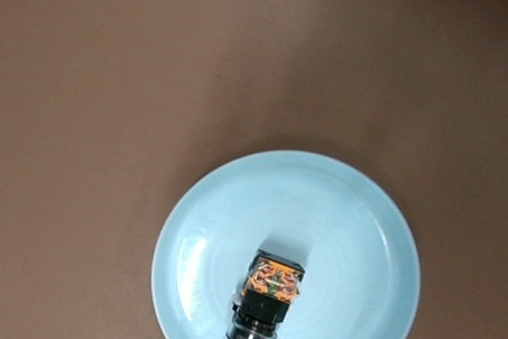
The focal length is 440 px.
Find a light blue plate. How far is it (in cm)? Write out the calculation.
Location: (306, 208)
Edge pixels: (157, 314), (413, 242)
Size in the image = sqrt((413 - 157)^2 + (314 - 242)^2) = 266 px
True size: about 18.7 cm
Distance from the camera = focal length * true size / size in the image = 440 * 18.7 / 266 = 30.9 cm
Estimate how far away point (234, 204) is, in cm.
31.0
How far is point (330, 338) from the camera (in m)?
0.319
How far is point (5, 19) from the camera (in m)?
0.317
